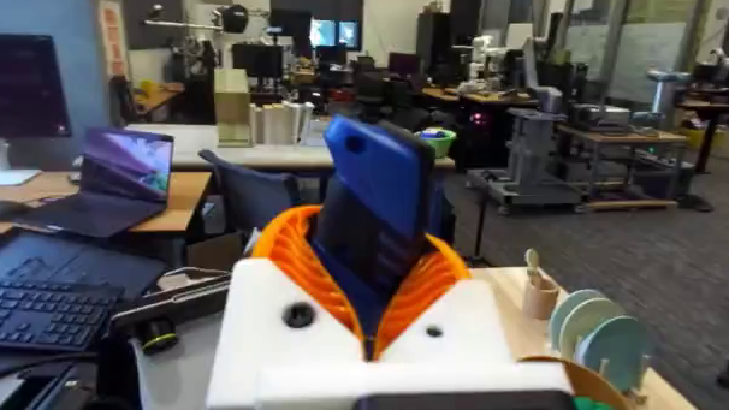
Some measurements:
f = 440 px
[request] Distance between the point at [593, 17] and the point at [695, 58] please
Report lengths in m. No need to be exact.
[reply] 1.26 m
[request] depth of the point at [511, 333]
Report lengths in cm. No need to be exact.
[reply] 78 cm
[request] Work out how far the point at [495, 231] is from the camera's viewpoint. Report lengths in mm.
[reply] 3628 mm
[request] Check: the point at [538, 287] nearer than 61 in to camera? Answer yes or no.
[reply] Yes
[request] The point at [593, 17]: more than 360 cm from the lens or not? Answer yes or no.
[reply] Yes
